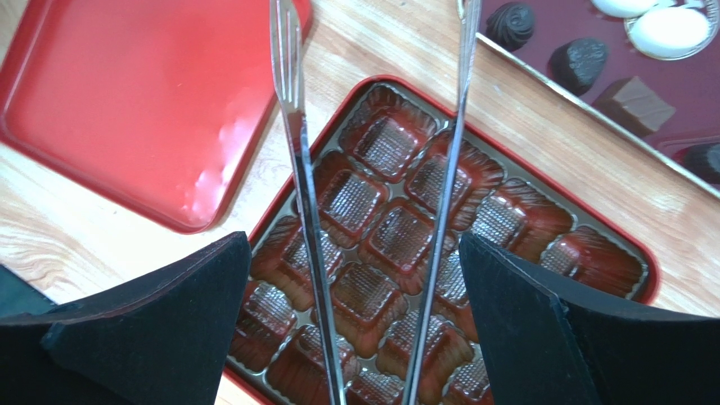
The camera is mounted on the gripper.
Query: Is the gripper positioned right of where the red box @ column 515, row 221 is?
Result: No.
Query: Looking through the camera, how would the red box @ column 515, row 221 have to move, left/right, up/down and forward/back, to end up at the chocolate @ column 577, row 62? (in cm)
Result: Right by 4.6 centimetres, up by 9.5 centimetres and forward by 1.7 centimetres.
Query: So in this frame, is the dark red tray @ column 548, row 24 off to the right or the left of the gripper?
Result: Right.
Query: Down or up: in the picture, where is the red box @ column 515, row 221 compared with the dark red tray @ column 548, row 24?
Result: Down.
